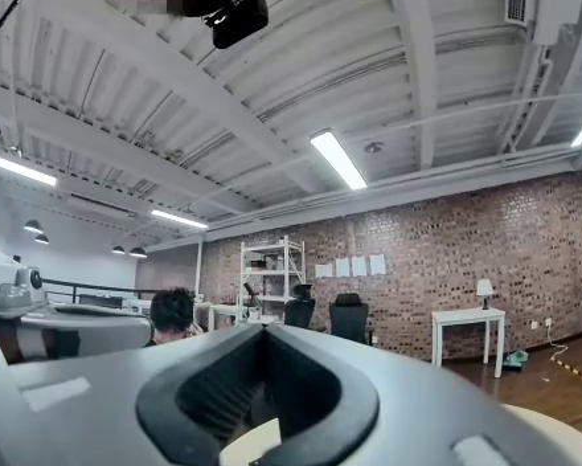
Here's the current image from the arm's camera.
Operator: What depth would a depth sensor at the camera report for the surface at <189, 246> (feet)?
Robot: 15.7
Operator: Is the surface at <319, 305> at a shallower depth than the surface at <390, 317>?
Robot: No
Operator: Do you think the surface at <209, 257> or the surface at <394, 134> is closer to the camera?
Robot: surface at <394, 134>
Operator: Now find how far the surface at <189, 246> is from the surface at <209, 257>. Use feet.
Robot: 2.0
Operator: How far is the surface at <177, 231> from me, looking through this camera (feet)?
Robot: 15.8
